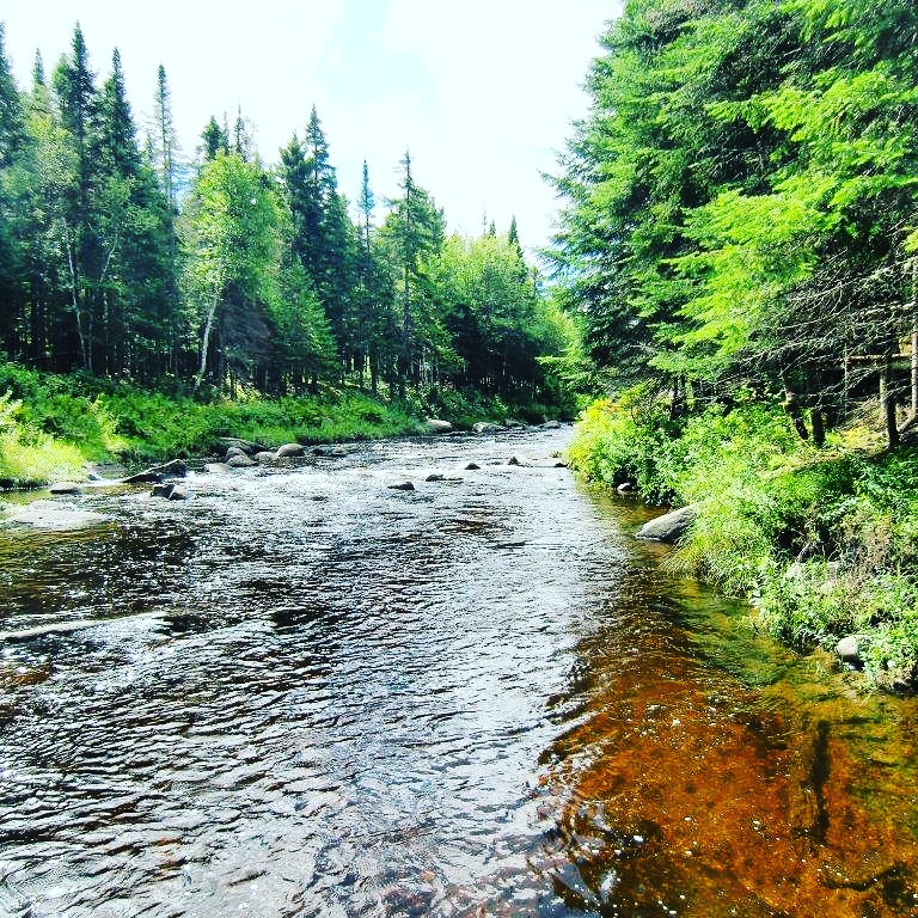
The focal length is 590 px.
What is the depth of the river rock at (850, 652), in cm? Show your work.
Edge pixels: (853, 635), (853, 668)
Physical span ~ 34.3 cm
Span in the image = 668 - 635 = 33 px
Depth = focal length * physical span / span in the image = 590 * 34.3 / 33 = 613.2 cm
